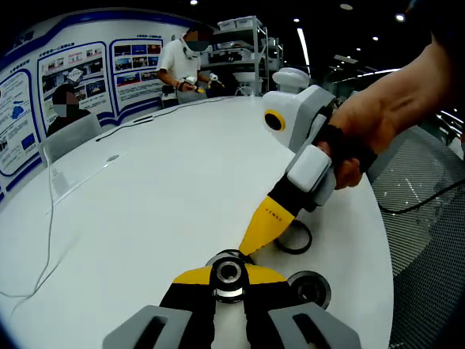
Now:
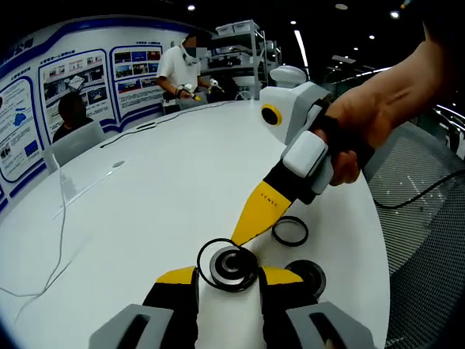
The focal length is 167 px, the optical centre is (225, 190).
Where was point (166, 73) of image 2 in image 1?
[166, 67]
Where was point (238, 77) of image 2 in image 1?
[238, 73]
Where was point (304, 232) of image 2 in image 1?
[308, 238]
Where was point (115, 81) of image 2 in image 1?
[114, 74]
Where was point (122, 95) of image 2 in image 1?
[121, 88]
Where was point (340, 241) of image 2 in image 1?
[344, 248]
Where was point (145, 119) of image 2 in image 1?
[143, 113]
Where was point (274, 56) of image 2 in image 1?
[276, 53]
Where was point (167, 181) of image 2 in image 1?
[162, 178]
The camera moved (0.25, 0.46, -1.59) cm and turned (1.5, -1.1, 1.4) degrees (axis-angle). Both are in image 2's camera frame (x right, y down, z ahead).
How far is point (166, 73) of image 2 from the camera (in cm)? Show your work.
Same point in image 1: (166, 67)
Lens distortion: too large to triangulate
Depth ~ 106.1 cm
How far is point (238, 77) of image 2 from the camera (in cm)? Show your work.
Same point in image 1: (238, 73)
Lens distortion: too large to triangulate
Depth ~ 225.9 cm
